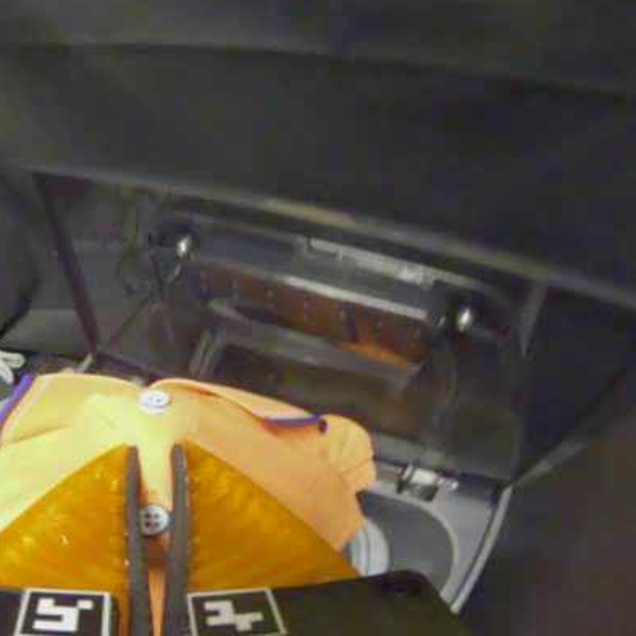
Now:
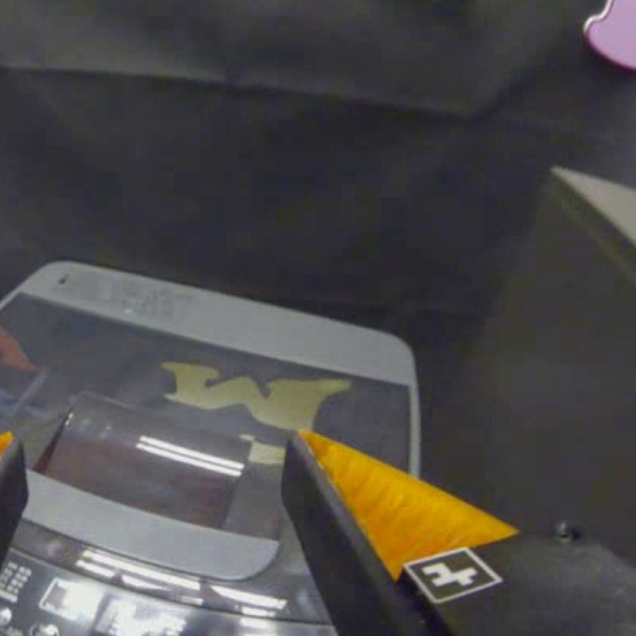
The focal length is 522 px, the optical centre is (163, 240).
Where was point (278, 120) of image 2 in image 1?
[403, 98]
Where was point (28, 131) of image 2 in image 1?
[109, 112]
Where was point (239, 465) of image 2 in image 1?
hidden
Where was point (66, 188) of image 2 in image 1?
[164, 170]
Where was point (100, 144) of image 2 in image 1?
[194, 125]
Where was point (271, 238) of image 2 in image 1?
[398, 226]
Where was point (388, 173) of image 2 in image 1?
[533, 163]
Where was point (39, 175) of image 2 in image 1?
[132, 156]
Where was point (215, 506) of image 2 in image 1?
hidden
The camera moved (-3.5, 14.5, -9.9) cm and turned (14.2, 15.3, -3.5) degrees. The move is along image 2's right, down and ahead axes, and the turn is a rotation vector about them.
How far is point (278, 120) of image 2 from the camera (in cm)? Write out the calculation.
Same point in image 1: (403, 98)
Lens distortion: too large to triangulate
Estimated depth ≈ 61.7 cm
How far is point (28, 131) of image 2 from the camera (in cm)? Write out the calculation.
Same point in image 1: (109, 112)
Lens distortion: too large to triangulate
Estimated depth ≈ 72.3 cm
